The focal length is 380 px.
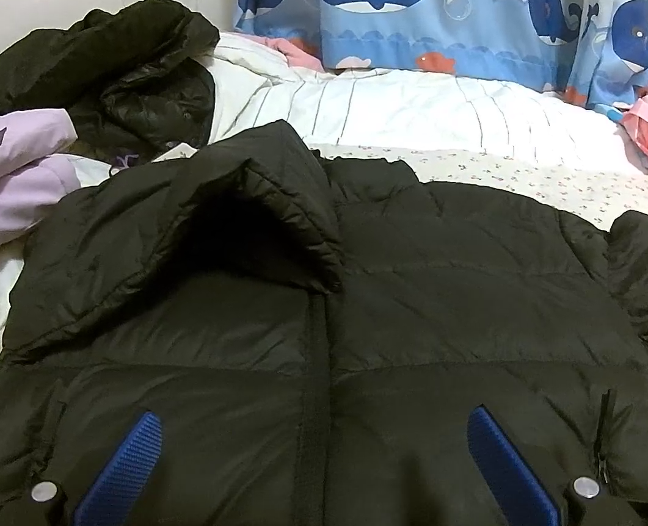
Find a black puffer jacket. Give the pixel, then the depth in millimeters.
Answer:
(374, 313), 225 millimeters

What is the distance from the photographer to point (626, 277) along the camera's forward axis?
25.2cm

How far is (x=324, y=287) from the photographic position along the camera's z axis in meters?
0.25

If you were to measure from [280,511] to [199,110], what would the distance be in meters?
0.60

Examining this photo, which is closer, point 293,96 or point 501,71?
point 293,96

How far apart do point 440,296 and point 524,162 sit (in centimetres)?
45.2

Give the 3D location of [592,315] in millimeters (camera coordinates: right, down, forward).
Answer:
(192, 31, 217)

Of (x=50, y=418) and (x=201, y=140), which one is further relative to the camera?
(x=201, y=140)

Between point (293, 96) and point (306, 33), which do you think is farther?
point (306, 33)

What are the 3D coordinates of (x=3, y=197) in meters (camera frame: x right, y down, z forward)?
(-0.284, -0.070, 0.243)

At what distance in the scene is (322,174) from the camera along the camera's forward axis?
320mm

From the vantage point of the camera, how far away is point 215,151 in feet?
0.66

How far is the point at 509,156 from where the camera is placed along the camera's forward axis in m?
0.56

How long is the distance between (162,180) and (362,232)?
0.568 feet

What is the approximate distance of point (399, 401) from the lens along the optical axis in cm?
16.7

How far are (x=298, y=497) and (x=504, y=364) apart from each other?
128 mm

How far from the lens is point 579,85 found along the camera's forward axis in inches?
27.91

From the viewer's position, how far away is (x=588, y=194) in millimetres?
463
